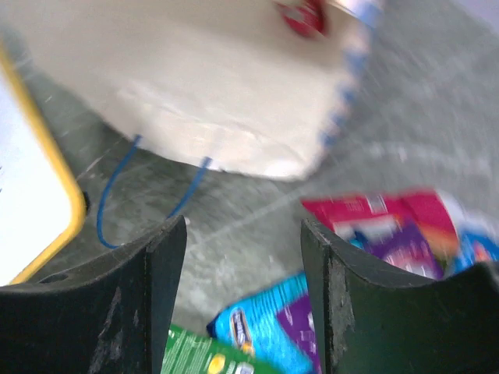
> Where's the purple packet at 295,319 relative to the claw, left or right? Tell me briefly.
Confirmed: right.
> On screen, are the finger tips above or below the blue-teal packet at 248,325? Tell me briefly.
In the picture, the finger tips are above the blue-teal packet at 248,325.
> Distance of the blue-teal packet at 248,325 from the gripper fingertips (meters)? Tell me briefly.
Roughly 0.150 metres.
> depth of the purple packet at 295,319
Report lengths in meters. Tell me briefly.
Approximately 0.244 metres.
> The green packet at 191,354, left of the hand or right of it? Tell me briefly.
Left for the green packet at 191,354.
